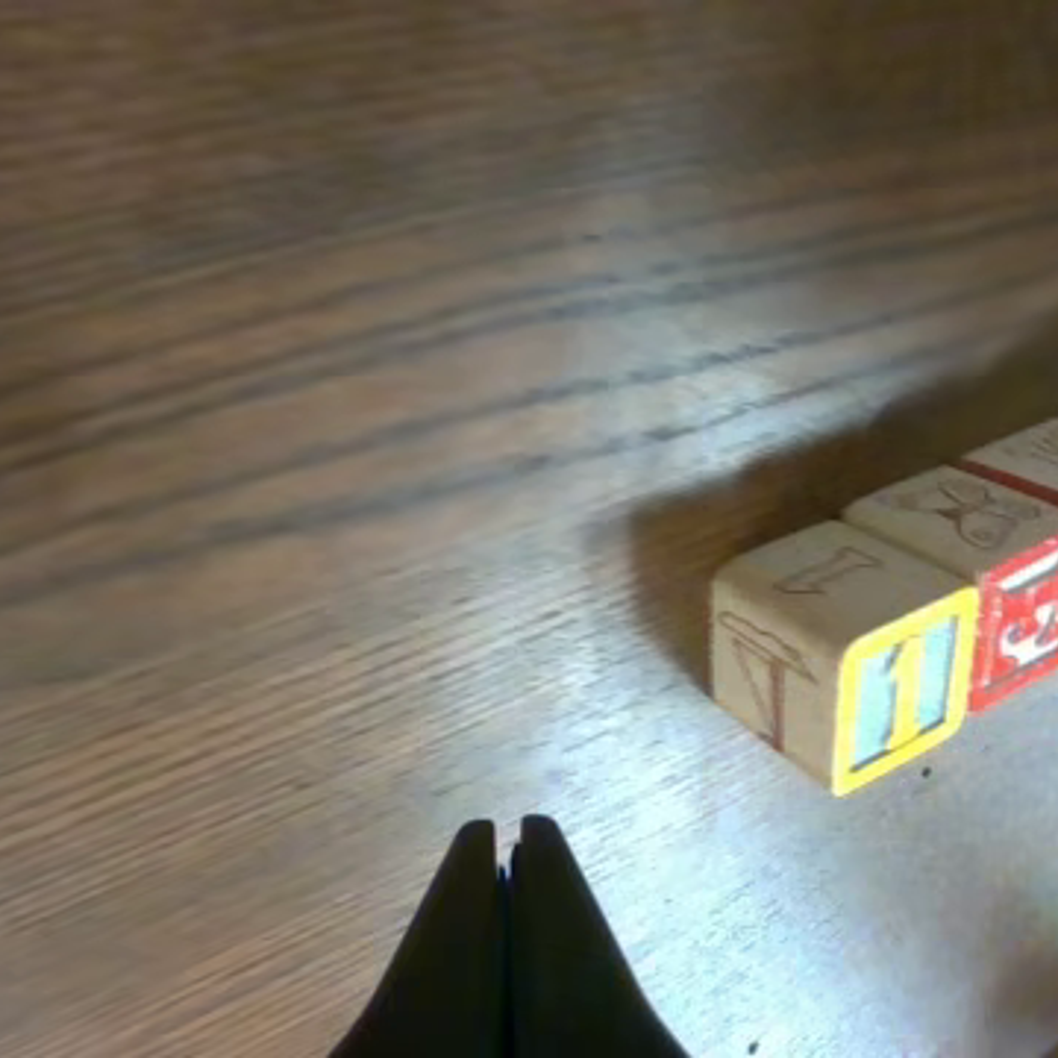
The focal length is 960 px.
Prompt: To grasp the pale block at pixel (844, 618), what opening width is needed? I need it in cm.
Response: 4.7 cm

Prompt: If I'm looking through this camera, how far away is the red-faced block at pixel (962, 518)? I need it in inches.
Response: 6.6 in

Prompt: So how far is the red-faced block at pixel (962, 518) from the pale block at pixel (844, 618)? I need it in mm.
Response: 37 mm

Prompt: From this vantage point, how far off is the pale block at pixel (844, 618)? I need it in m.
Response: 0.147 m

